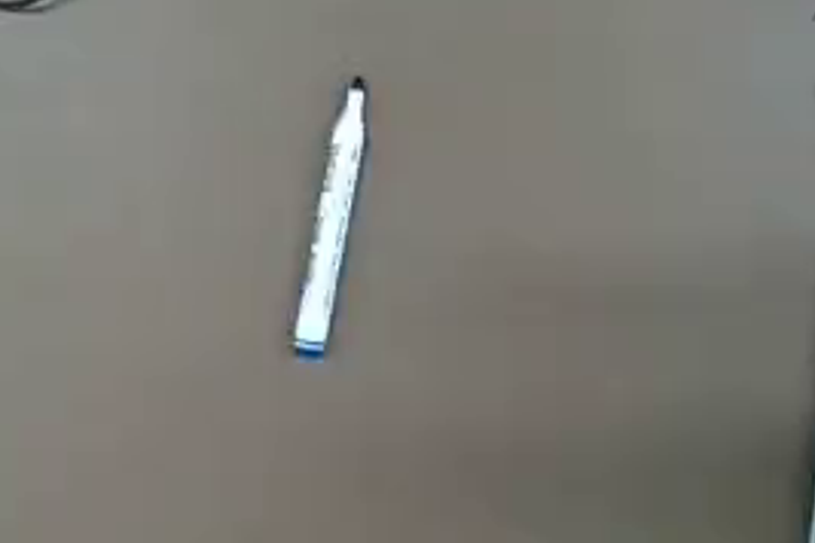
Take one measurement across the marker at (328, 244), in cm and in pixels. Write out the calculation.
True size: about 13.7 cm
Endpoints: (306, 359), (361, 81)
Apparent size = sqrt((361 - 306)^2 + (359 - 81)^2) = 283 px
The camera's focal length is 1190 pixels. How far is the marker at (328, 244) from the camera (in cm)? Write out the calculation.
Depth = focal length * true size / apparent size = 1190 * 13.7 / 283 = 57.6 cm
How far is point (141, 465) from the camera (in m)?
0.597
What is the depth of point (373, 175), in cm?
57.8
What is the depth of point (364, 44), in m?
0.569
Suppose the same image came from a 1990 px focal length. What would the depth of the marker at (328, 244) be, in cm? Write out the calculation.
Depth = focal length * true size / apparent size = 1990 * 13.7 / 283 = 96.3 cm
